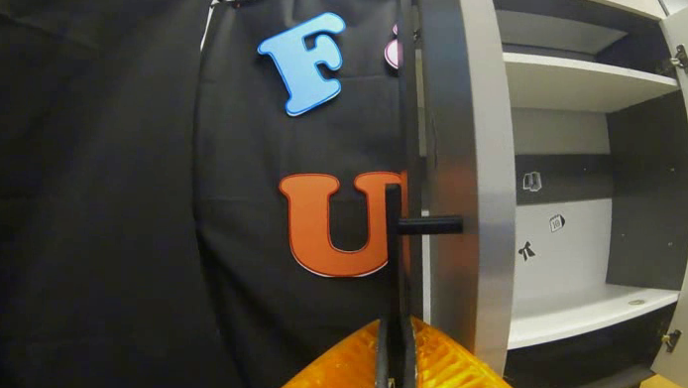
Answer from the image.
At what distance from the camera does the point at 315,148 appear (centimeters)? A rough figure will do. Around 80 centimeters.
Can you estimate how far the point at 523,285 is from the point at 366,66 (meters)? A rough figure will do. Around 0.73 meters.
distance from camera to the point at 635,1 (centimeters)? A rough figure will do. Around 25 centimeters.
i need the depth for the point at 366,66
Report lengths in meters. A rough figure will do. Around 0.78 meters.
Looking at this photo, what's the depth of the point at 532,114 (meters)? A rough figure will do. Around 0.56 meters.
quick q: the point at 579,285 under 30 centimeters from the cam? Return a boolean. False
